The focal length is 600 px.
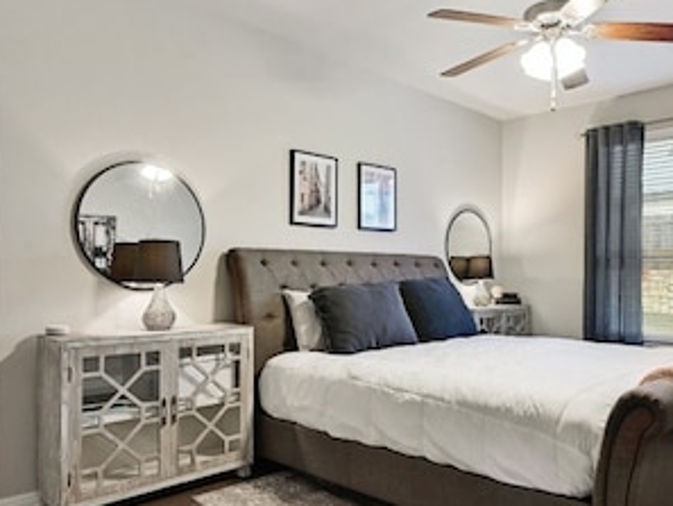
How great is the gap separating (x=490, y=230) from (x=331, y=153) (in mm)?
2110

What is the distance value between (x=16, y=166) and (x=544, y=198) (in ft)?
14.0

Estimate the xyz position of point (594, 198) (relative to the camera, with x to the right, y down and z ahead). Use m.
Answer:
(2.28, -0.47, 4.98)

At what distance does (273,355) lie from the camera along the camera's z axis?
11.9ft

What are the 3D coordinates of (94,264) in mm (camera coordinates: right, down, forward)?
(-1239, 67, 3301)

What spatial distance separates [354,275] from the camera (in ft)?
14.1

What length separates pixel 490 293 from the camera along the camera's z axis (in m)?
5.40

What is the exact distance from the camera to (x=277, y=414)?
3357 millimetres

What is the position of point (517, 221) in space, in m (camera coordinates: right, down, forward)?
(1.83, -0.31, 5.73)

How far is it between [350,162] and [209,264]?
1387mm

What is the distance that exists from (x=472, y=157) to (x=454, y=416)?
12.0 feet

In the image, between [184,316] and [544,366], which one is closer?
[544,366]

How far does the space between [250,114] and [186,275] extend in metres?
1.12

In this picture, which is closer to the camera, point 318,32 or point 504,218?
point 318,32

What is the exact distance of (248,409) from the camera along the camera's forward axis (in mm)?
3392

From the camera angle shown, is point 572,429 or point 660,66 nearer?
point 572,429

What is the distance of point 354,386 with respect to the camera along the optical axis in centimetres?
288

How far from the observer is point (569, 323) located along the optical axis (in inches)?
207

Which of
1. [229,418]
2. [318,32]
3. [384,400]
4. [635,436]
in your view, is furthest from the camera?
[318,32]

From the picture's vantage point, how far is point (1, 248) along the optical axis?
3.03 metres

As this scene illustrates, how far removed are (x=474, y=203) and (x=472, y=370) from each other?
3128mm

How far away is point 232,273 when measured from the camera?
378cm

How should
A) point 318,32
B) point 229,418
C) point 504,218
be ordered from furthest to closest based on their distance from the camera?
point 504,218, point 318,32, point 229,418
